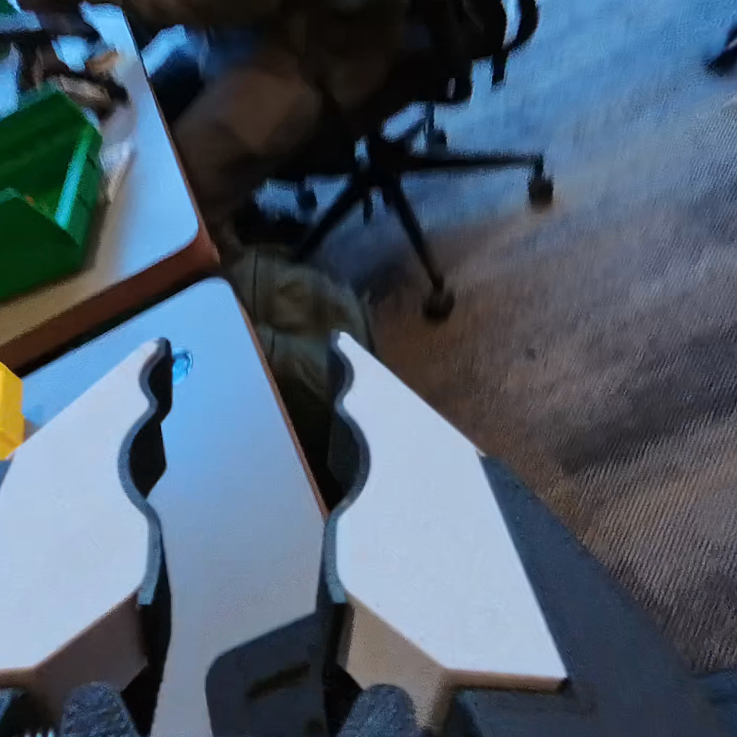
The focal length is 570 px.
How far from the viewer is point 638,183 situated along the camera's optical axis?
1398 millimetres

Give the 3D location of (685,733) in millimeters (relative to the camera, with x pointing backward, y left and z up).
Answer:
(-64, -31, -37)

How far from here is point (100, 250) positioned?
0.54 m

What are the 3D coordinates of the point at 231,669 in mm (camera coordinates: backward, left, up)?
(-250, 66, -141)

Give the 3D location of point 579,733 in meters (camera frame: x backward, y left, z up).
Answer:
(-0.062, -0.020, -0.037)

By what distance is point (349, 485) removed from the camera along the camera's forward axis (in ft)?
0.33

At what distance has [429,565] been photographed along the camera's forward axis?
0.08 meters

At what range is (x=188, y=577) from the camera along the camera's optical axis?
0.30 metres

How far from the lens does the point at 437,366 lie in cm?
122.7

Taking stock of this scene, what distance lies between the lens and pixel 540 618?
0.238 feet

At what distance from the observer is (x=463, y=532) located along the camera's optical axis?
8.3cm

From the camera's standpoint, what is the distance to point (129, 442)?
90mm
